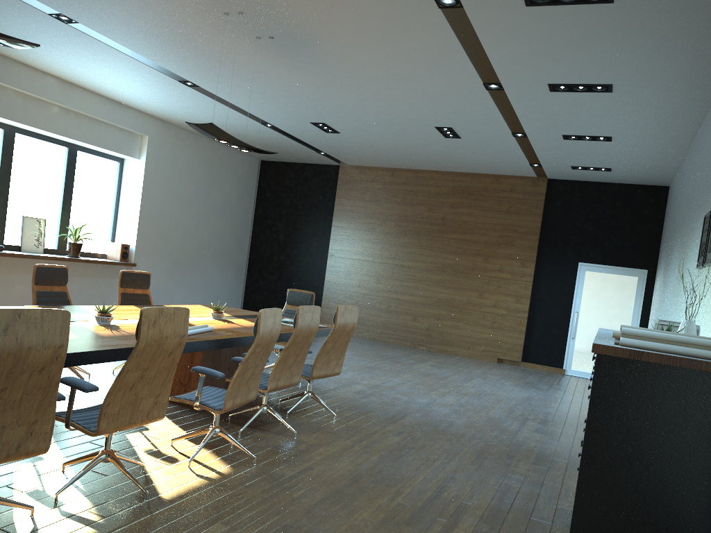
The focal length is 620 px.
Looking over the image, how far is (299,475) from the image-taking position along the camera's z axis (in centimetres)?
429

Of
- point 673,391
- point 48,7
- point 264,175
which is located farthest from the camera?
point 264,175

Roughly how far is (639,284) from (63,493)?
1052cm

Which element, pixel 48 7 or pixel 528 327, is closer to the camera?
pixel 48 7

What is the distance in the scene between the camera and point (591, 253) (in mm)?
11645

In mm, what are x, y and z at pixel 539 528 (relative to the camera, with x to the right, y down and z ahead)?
(1165, 1482, 3901)

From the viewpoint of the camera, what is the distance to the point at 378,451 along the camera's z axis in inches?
201

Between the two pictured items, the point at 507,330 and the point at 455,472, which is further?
the point at 507,330

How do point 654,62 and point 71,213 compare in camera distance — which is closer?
point 654,62

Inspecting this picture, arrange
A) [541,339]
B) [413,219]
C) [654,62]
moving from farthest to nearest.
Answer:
[413,219] → [541,339] → [654,62]

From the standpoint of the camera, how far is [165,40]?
683 centimetres

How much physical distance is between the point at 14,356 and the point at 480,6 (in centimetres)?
428

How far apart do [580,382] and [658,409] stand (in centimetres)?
798

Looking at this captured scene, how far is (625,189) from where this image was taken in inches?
450

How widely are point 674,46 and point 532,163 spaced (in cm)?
555

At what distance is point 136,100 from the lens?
9.95m

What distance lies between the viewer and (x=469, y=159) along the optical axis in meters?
11.1

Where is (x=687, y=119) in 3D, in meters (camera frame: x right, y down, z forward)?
(3.86, -2.05, 7.16)

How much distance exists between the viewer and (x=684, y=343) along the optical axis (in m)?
3.53

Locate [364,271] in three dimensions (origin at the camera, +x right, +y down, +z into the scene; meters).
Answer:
(0.20, -0.52, 13.29)

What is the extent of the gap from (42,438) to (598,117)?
277 inches

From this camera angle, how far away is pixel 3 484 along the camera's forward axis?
3.50 meters

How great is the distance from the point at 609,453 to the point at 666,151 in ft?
21.9
